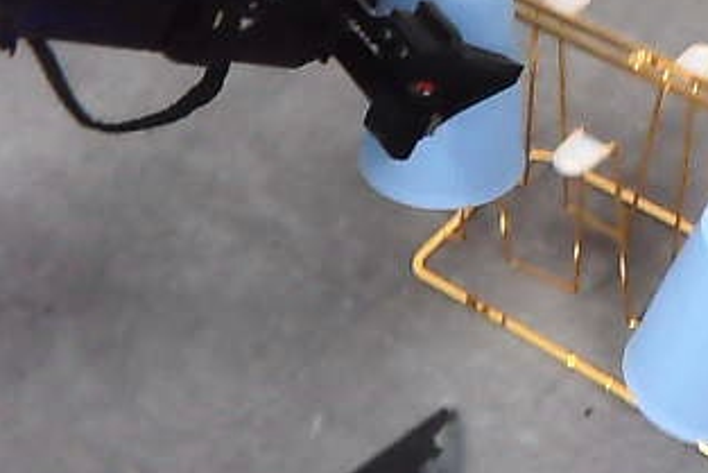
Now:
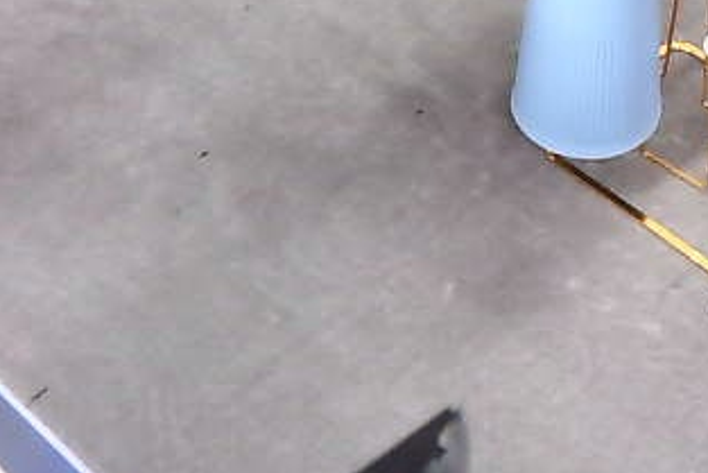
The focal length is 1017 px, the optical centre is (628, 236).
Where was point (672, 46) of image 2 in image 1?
[530, 156]
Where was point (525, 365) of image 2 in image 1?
out of view
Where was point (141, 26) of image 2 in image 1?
out of view
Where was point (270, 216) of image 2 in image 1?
[123, 367]
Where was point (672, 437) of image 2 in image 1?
out of view
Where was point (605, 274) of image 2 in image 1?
[478, 389]
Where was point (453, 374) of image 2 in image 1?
out of view
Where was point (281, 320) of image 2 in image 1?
out of view
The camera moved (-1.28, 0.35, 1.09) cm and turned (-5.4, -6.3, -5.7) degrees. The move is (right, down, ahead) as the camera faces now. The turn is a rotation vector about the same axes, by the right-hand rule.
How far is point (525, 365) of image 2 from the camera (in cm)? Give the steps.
Match in image 1: out of view, so can't triangulate
Estimated depth ≈ 50.6 cm
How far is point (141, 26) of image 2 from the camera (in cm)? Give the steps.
Match in image 1: out of view, so can't triangulate
Estimated depth ≈ 62.9 cm
